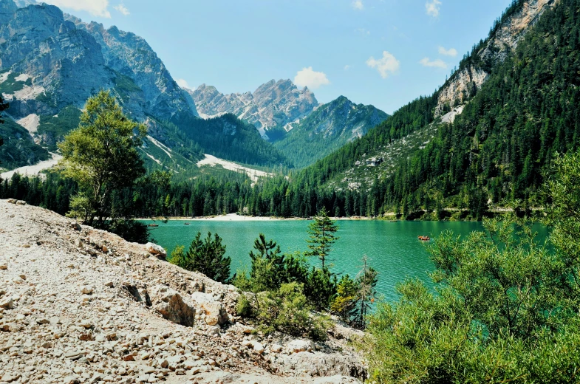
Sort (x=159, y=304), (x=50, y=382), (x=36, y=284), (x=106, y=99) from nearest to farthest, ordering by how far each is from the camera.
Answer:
1. (x=50, y=382)
2. (x=36, y=284)
3. (x=159, y=304)
4. (x=106, y=99)

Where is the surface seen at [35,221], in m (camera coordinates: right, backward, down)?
(-14.38, -16.23, 1.69)

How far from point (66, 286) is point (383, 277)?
136 ft

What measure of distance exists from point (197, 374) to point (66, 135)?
3175 cm

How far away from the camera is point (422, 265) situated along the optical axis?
51.6 meters

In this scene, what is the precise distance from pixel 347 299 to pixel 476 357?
713 inches

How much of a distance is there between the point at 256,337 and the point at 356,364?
217 inches

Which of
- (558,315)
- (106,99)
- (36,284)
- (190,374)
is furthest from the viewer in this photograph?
(106,99)

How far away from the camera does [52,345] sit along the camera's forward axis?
7930 mm

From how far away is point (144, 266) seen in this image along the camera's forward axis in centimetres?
1795

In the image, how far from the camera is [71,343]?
8227mm

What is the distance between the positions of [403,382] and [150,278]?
13.9 metres

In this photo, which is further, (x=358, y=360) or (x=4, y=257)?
(x=358, y=360)

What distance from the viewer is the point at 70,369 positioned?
7367mm

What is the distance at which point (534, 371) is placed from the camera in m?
8.81

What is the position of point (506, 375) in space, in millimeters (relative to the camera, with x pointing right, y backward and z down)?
(6676, -8852, 5662)

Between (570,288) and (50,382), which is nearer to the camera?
(50,382)

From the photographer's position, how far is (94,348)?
329 inches

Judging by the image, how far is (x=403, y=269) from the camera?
48.5 meters

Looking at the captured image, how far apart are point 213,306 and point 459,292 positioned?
1515 cm

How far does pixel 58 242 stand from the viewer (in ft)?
48.6

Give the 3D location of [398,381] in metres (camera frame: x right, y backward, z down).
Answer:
(4.22, -11.14, 7.36)
